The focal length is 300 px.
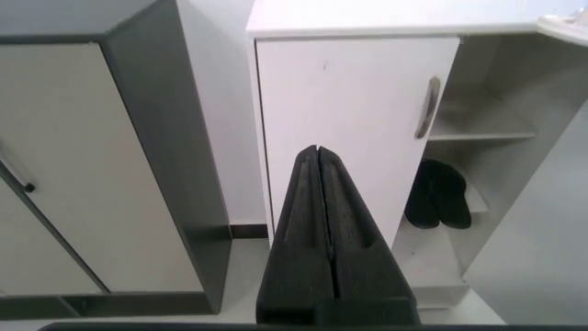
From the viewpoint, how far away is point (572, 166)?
1.490 feet

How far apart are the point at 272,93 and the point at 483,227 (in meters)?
0.560

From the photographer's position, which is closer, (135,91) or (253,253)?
(135,91)

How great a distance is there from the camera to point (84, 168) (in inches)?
18.08

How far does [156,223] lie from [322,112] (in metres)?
0.366

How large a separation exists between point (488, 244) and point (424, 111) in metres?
0.406

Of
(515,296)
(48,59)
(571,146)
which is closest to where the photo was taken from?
(48,59)

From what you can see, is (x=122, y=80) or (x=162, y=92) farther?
(x=162, y=92)

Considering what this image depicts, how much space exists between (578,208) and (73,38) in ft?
2.417

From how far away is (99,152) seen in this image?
0.439 meters

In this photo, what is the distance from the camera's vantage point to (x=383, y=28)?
33.3cm

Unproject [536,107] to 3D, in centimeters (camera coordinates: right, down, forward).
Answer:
(41.4, -10.6, 50.6)

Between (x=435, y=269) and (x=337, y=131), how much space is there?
0.526m

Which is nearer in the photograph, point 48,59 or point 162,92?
point 48,59

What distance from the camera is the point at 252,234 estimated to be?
95.6 cm

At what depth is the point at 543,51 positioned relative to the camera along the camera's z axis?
0.489 m

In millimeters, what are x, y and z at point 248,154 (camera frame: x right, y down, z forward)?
(-111, -39, 757)

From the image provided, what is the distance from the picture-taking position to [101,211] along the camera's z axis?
1.717 ft

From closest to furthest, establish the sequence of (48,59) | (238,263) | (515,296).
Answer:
(48,59), (515,296), (238,263)

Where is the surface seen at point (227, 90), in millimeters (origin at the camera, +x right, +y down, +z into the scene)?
(-141, -171, 648)

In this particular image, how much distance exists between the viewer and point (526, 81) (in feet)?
1.719

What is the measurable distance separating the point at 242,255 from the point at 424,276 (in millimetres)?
511

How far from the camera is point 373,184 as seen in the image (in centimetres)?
48.9
